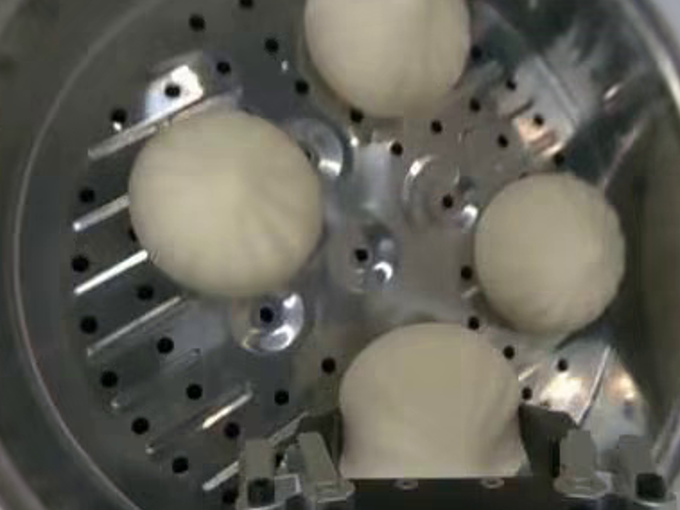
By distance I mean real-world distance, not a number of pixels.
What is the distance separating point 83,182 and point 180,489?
130 mm

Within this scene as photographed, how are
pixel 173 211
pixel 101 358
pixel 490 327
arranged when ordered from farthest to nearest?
pixel 490 327
pixel 101 358
pixel 173 211

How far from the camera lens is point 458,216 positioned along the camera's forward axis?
28.5 centimetres

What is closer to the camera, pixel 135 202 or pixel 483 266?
pixel 135 202

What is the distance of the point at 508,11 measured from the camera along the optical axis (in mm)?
278

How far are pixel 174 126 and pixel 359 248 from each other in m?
0.095

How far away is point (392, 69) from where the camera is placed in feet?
0.827

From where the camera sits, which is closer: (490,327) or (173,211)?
(173,211)

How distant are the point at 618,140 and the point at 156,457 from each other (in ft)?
0.805

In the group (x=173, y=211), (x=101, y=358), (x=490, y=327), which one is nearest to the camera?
(x=173, y=211)

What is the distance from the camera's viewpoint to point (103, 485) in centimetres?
23.1

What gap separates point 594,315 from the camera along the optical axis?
25.5 cm

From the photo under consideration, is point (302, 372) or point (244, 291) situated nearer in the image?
point (244, 291)

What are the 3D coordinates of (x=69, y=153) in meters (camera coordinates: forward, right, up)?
(0.254, -0.107, 0.040)

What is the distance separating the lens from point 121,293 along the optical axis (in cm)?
25.2

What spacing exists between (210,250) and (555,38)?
185 mm

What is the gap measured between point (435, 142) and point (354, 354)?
0.354ft

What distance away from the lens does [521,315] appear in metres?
0.258

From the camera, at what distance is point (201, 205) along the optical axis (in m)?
0.219

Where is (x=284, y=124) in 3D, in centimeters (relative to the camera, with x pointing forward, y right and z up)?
(27.6, -2.4, 5.8)

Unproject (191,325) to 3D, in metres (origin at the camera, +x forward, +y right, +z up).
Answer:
(0.256, -0.061, -0.030)

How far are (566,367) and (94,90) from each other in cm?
24.2

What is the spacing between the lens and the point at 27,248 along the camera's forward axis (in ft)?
0.788
